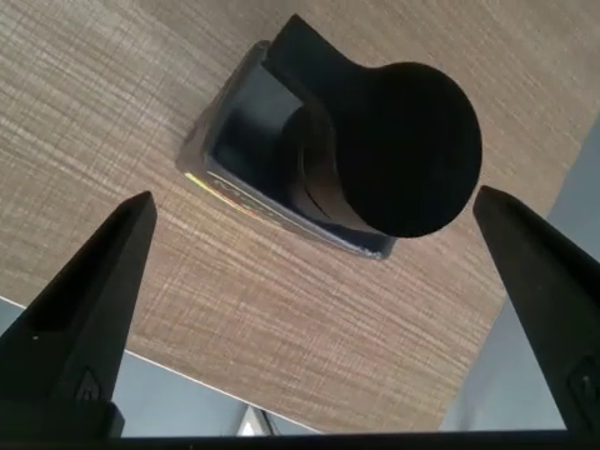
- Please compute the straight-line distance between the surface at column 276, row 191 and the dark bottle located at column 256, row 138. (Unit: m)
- roughly 0.014 meters
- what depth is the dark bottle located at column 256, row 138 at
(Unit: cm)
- roughly 9.7 centimeters
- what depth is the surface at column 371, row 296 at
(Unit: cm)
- roughly 23.1 centimeters
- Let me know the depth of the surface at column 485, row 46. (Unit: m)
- roughly 0.238 meters
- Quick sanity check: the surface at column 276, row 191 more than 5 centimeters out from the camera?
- yep
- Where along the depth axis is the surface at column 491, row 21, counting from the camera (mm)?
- roughly 238 millimeters
